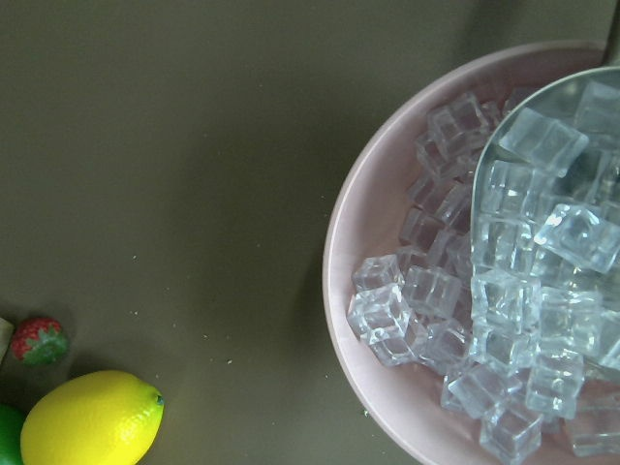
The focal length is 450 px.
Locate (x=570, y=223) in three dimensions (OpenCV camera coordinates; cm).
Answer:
(11.3, -0.3, 19.6)

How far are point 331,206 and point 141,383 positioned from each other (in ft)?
0.573

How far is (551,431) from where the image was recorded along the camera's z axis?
226 millimetres

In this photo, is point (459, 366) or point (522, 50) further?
point (459, 366)

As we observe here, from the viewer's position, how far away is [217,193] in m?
0.306

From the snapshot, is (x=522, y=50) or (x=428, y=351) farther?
(x=428, y=351)

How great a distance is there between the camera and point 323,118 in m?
0.294

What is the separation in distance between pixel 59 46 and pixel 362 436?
13.42 inches

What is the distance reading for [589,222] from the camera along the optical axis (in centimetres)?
19.3

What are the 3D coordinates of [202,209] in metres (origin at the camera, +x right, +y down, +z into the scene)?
(-0.074, -0.015, 0.308)

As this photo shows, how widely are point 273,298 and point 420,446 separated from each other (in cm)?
13.6

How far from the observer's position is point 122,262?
1.041 feet

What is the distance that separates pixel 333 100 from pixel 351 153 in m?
0.036

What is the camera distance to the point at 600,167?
199 mm

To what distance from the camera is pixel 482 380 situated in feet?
0.726

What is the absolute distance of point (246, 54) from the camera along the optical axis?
0.970 feet

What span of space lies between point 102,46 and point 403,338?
273 mm

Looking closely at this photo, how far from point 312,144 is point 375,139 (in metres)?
0.109

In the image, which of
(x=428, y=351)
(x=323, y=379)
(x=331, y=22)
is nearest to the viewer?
(x=428, y=351)

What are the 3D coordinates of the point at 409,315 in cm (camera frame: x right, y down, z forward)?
(5.2, 4.5, 23.7)

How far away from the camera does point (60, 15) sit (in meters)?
0.306

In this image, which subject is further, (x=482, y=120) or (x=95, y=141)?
(x=95, y=141)

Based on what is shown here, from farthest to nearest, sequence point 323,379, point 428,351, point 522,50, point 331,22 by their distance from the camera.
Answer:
point 323,379 > point 331,22 > point 428,351 > point 522,50
